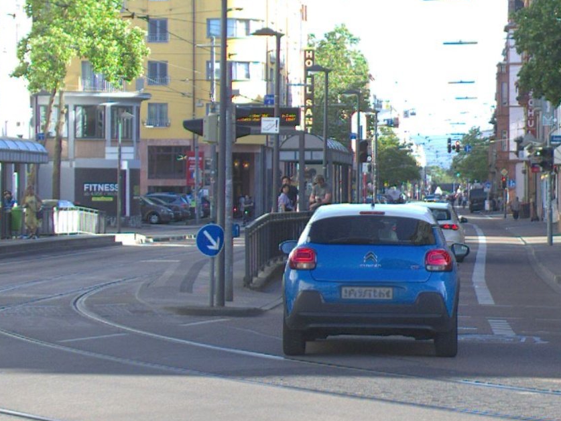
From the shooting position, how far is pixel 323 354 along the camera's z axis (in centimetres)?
2204

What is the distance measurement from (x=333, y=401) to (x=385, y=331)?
3.55 meters

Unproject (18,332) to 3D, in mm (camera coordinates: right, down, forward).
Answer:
(-2803, 1299, 24807)

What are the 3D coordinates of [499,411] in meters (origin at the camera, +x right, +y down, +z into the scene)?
(1.61, 1.47, 16.88)

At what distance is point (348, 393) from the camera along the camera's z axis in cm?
1844

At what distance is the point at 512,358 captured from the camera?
2220cm

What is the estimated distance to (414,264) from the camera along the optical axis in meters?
21.3

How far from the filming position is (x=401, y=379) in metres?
19.4

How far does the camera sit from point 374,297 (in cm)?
2134

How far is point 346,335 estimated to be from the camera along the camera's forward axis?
2209 centimetres

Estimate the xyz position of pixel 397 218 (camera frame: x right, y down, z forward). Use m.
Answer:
(1.11, 0.07, 21.74)

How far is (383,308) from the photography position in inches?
837

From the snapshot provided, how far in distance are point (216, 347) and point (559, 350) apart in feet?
12.0

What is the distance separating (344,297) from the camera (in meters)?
21.3
